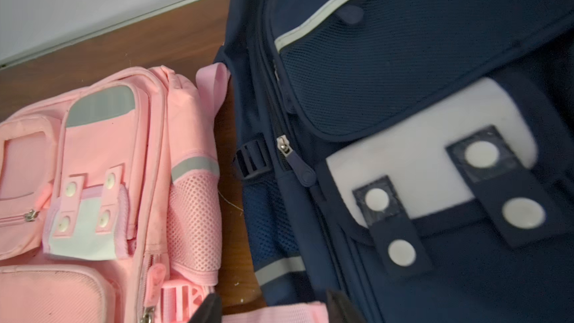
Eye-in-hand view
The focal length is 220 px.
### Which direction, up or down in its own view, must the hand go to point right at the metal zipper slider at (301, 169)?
up

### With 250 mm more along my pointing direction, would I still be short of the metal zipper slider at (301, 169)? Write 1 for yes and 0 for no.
0

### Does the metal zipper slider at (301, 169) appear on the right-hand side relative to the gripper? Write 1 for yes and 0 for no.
1

